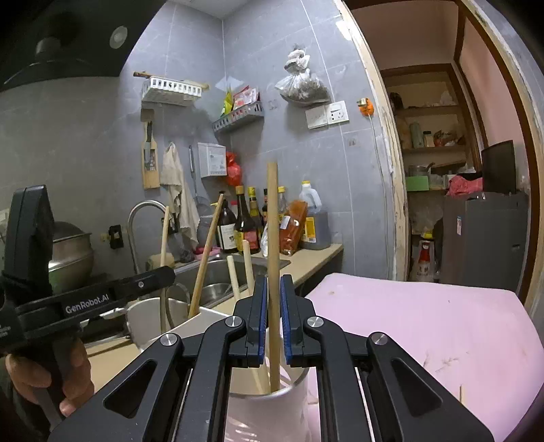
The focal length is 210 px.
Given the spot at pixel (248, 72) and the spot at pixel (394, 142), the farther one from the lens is the spot at pixel (248, 72).
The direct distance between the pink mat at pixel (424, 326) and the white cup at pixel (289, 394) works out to 11 inches.
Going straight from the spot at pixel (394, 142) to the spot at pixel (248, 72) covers 32 inches.
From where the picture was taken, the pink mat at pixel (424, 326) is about 9 inches away.
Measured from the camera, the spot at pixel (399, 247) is 26 inches away.
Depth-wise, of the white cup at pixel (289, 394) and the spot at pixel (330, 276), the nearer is the white cup at pixel (289, 394).
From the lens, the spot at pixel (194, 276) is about 29 inches away.
